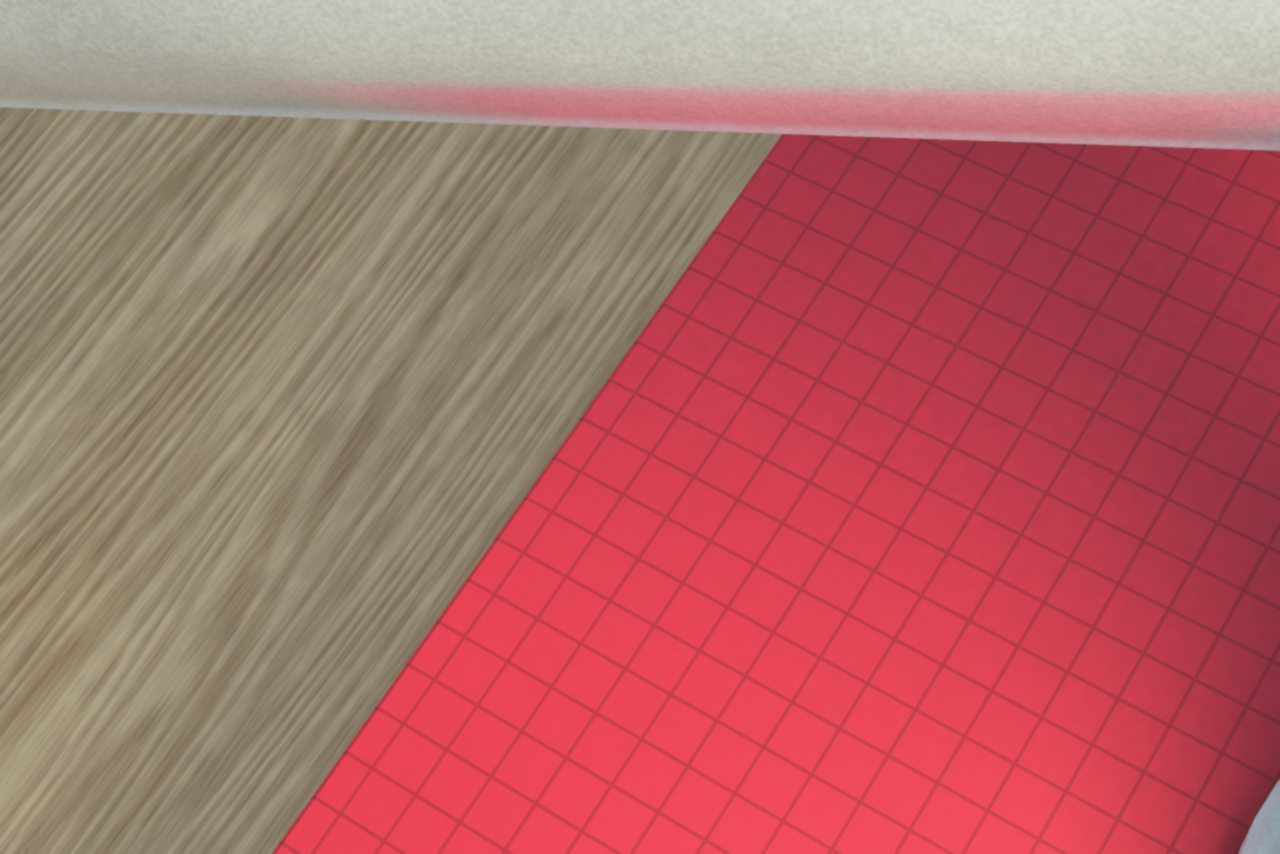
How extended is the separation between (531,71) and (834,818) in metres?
0.421

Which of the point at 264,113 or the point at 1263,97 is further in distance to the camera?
the point at 264,113

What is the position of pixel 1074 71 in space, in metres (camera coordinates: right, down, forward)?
(0.041, -0.034, 0.197)

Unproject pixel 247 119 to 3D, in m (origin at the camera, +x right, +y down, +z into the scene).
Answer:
(-0.333, -0.261, 1.771)

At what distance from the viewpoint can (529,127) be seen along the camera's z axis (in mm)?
1733

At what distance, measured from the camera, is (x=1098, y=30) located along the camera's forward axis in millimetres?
192

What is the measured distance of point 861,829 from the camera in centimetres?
60.3

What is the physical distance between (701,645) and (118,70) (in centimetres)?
41.9

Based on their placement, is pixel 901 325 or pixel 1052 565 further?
pixel 901 325

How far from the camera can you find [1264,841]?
21.79 inches

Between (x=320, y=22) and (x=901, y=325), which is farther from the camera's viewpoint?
(x=901, y=325)

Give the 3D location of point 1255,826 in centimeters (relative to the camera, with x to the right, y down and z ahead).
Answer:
(16.5, 10.7, 55.9)

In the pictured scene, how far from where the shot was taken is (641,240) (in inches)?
65.67

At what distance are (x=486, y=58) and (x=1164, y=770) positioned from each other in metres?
0.441

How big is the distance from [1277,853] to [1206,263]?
20.9 cm

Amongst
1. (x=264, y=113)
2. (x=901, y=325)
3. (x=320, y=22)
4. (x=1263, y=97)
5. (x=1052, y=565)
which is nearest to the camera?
(x=1263, y=97)

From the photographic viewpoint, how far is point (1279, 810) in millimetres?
557

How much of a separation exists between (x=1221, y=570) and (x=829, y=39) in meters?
0.460

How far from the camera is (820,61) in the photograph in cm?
20.4

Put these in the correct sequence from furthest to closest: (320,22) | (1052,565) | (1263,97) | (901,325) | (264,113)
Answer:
(901,325)
(1052,565)
(264,113)
(320,22)
(1263,97)

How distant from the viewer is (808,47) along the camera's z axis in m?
0.204

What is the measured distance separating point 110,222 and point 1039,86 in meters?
1.614

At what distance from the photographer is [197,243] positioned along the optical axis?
1717 mm
